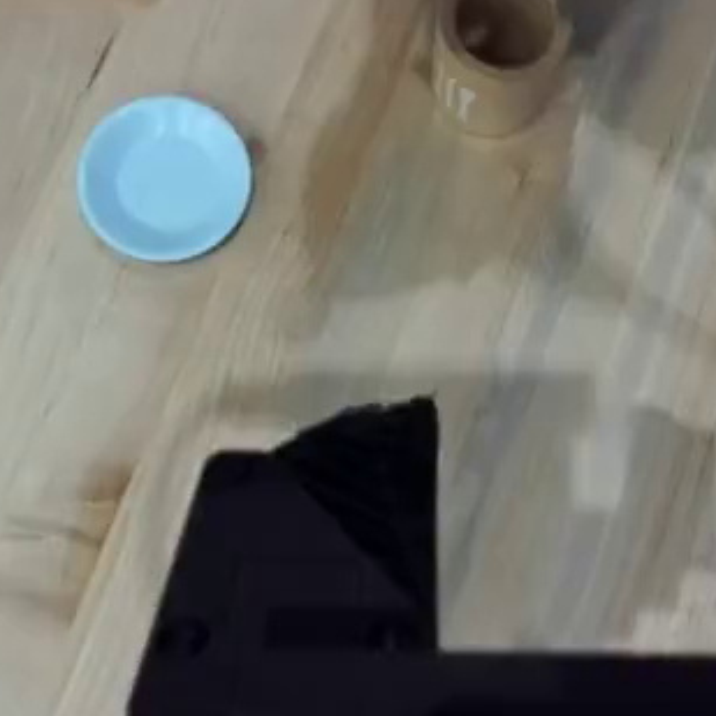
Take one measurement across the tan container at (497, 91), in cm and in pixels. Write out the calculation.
Physical span ~ 5.6 cm
Edge pixels: (434, 52), (566, 52)
Span in pixels = 566 - 434 = 132 px
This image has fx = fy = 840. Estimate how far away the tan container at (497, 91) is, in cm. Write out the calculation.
Depth = focal length * physical span / span in pixels = 840 * 5.6 / 132 = 35.6 cm
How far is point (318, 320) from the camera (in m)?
0.40
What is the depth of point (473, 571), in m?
0.39
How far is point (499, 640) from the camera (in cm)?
38.8
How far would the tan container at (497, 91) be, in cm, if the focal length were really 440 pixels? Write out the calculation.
Depth = focal length * physical span / span in pixels = 440 * 5.6 / 132 = 18.7 cm
